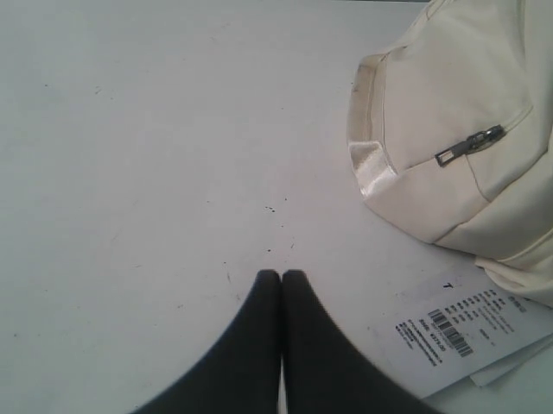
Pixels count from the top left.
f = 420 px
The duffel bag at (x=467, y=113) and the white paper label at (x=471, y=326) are 9.4 centimetres apart.
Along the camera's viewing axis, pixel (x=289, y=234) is 21.8 centimetres out.
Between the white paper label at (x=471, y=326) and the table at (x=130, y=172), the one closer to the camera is the white paper label.
